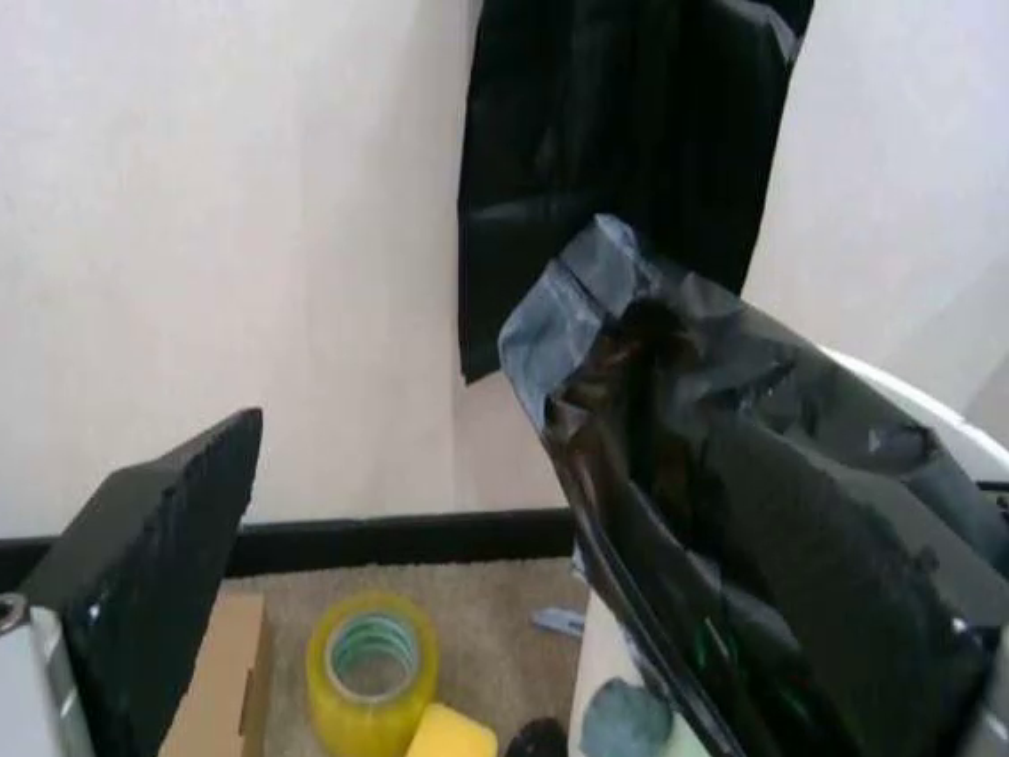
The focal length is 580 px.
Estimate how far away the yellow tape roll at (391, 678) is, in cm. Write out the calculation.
Physical size ≈ 11.4 cm
Edge pixels: (308, 678), (436, 678)
Apparent size = 436 - 308 = 128 px
Distance from the camera = focal length × physical size / apparent size = 580 × 11.4 / 128 = 51.7 cm
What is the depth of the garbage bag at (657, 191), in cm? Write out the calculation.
Physical size ≈ 22.6 cm
Edge pixels: (459, 191), (764, 191)
Apparent size = 764 - 459 = 305 px
Distance from the camera = focal length × physical size / apparent size = 580 × 22.6 / 305 = 43.0 cm
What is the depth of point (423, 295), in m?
0.551
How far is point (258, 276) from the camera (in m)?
0.524
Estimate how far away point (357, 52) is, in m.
0.464
